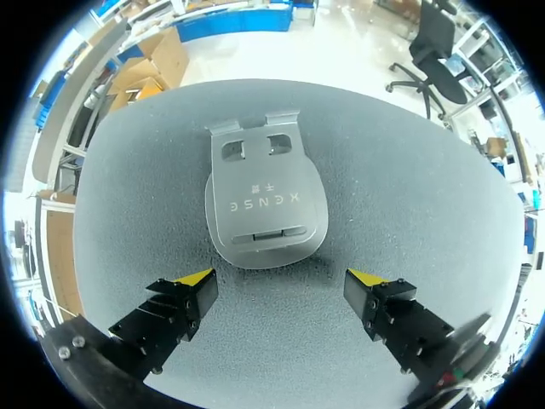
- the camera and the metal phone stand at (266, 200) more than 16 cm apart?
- no
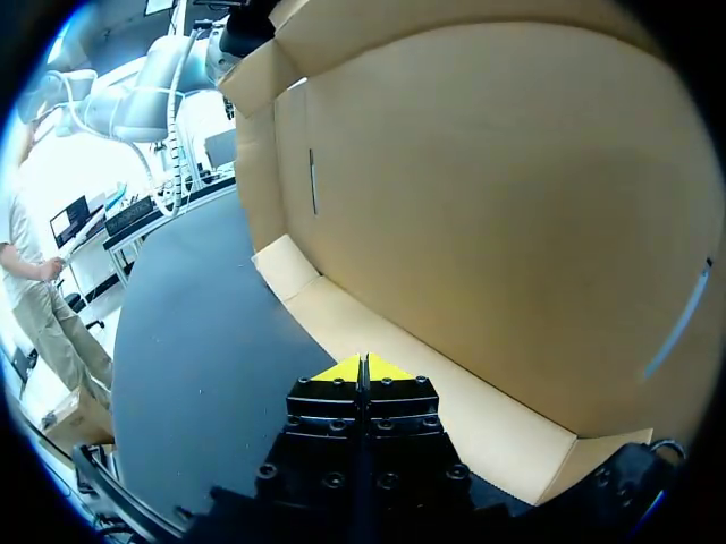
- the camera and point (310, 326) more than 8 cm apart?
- yes
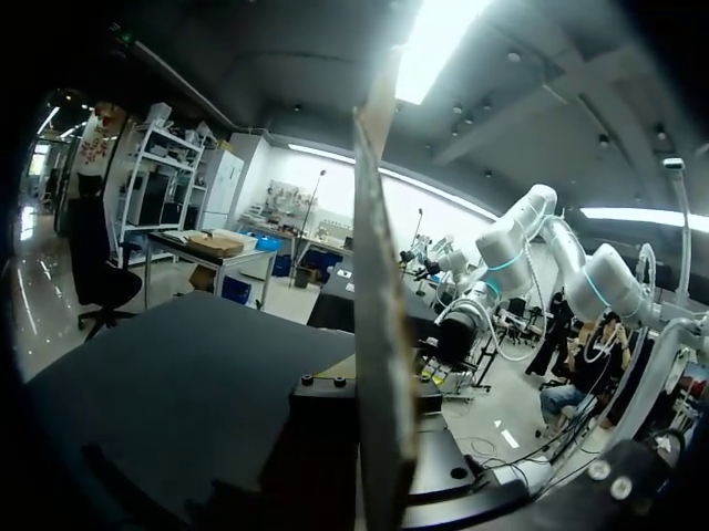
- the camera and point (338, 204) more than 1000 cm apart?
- no
